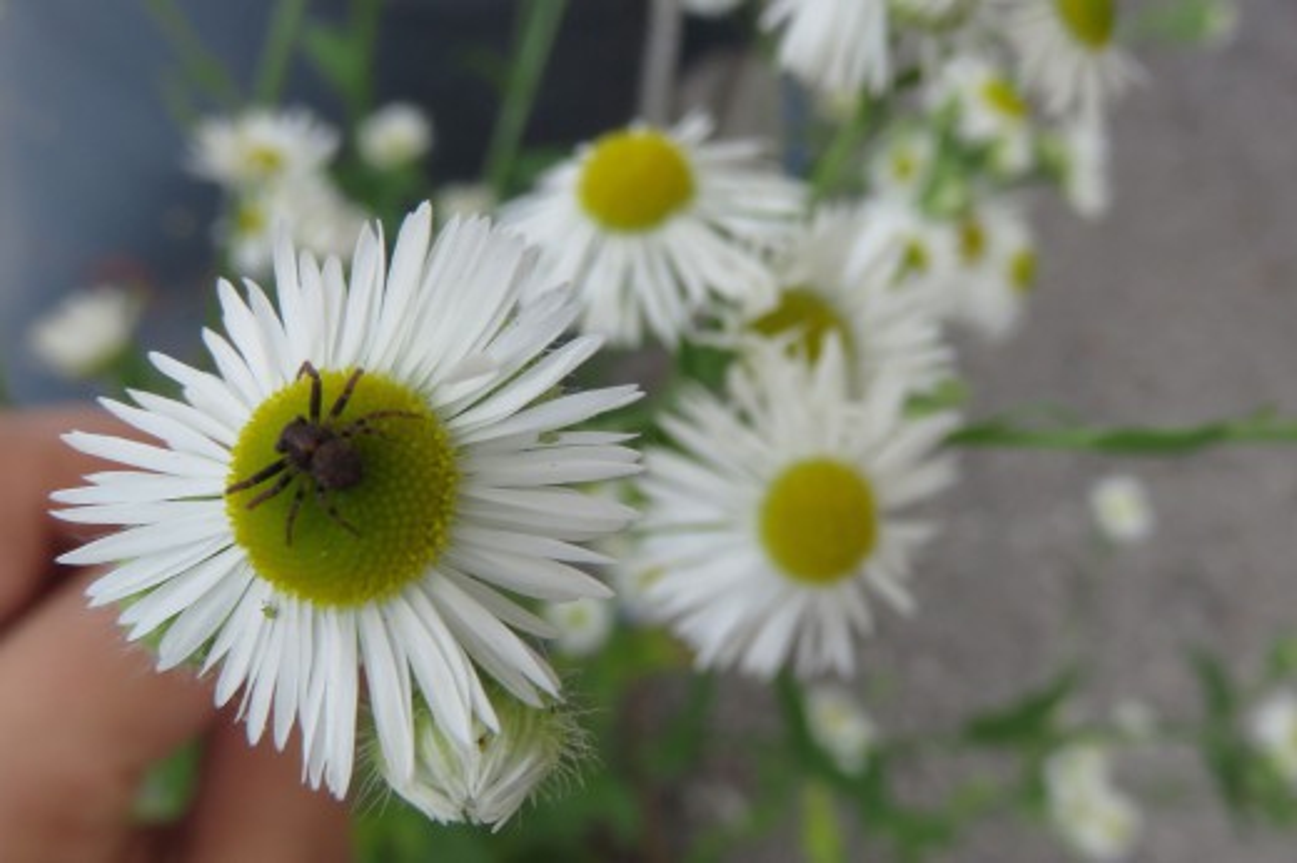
Input: Which of the two, the surface at 694,417 or the spider, is further from the camera?
Output: the surface at 694,417
Input: Could you work out the distance between the yellow pollen disc at 365,505 and the spider at 318,455, in m?
Output: 0.004 meters
Input: depth from camera for the yellow pollen disc at 365,505
Use m.
Output: 0.072 meters
